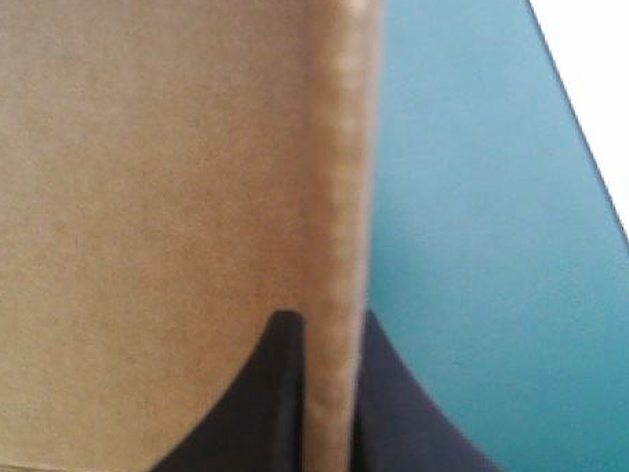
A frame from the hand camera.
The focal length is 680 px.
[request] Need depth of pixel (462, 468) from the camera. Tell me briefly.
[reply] 7.6cm from the camera.
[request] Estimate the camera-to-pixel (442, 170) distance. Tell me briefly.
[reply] Pixel (442, 170) sits about 26.7cm away.
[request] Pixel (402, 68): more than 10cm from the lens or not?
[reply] Yes.
